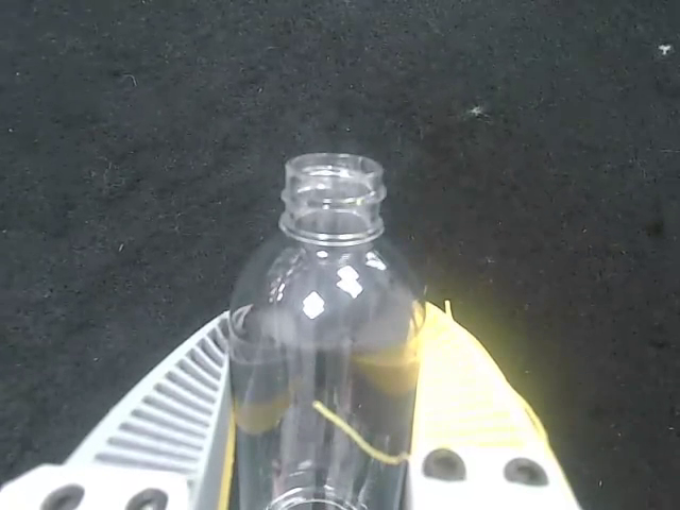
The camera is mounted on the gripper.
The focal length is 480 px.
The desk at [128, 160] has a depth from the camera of 21.0 cm.
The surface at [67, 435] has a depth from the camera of 16.7 cm.
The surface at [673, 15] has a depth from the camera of 33.5 cm.
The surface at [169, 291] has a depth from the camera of 19.3 cm.
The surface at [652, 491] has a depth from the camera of 20.1 cm.
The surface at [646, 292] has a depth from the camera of 24.0 cm.
